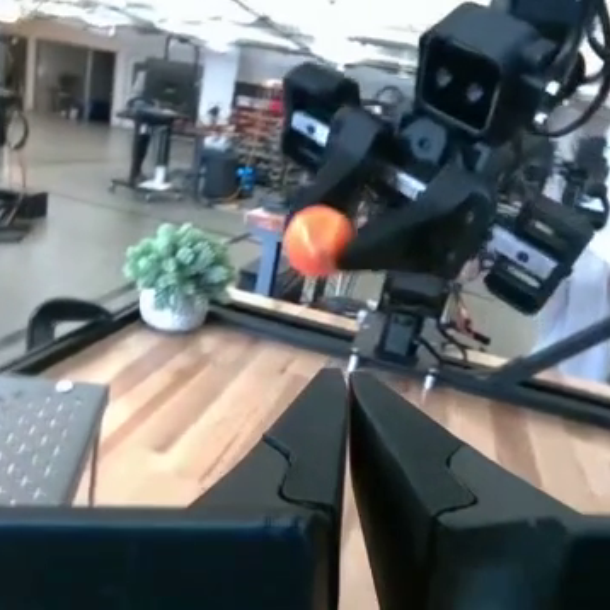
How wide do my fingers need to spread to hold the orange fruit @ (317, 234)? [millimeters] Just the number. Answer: 28
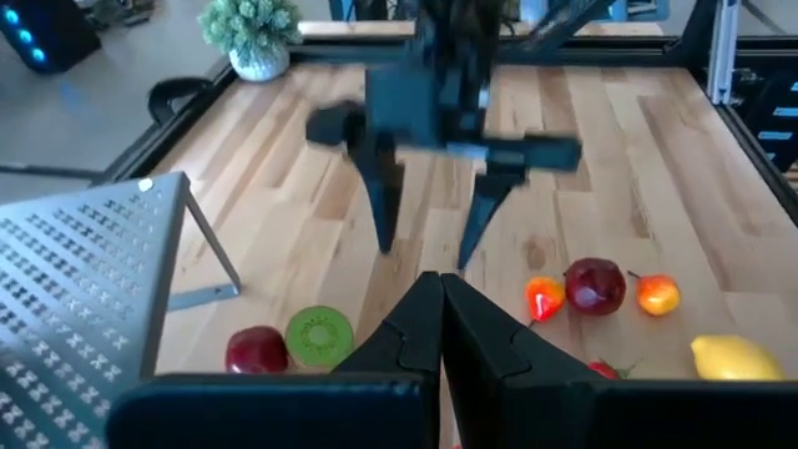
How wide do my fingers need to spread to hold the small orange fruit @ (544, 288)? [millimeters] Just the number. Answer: 28
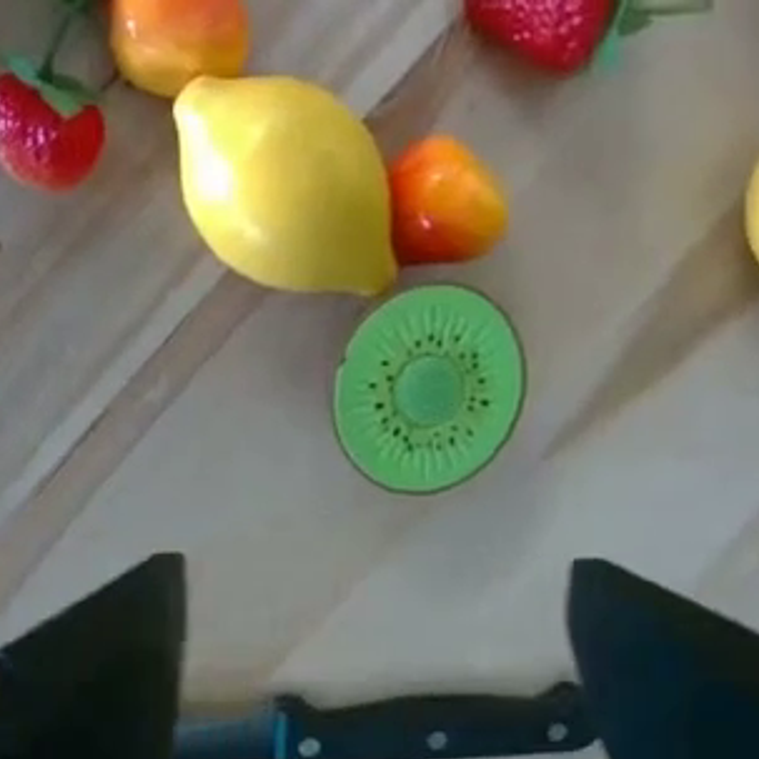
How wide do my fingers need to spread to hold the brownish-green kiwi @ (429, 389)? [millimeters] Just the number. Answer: 47
